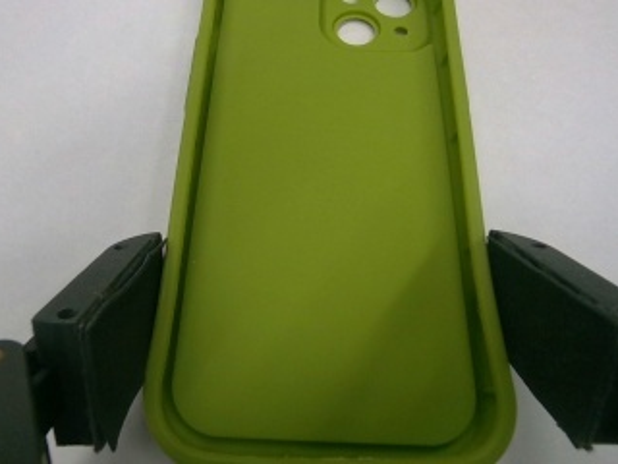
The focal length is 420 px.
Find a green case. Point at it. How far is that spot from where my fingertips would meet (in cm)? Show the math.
Where the fingertips would meet: pixel (316, 259), depth: about 11.4 cm
Green case: pixel (327, 358), depth: about 8.4 cm
Forward = object depth - fingertip depth = 8.4 - 11.4 = -3.0 cm
Right of the fingertips: about 0.0 cm
Down from the fingertips: about 1.8 cm
Total distance = sqrt(forward^2 + right^2 + down^2) = sqrt((-3.0)^2 + 0.0^2 + 1.8^2) = 3.5 cm
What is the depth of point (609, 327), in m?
0.060
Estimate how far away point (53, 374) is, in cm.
6.1
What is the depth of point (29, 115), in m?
0.126
